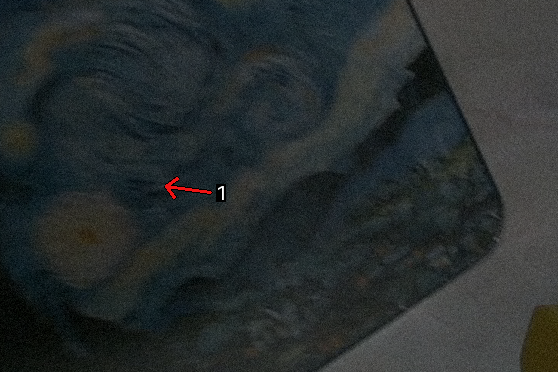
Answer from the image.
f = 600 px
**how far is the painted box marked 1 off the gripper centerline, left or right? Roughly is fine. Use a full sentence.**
In the left-right direction, the painted box marked 1 is displaced from the claw by 13 mm to the left.

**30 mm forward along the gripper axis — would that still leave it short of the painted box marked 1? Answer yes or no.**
Yes.

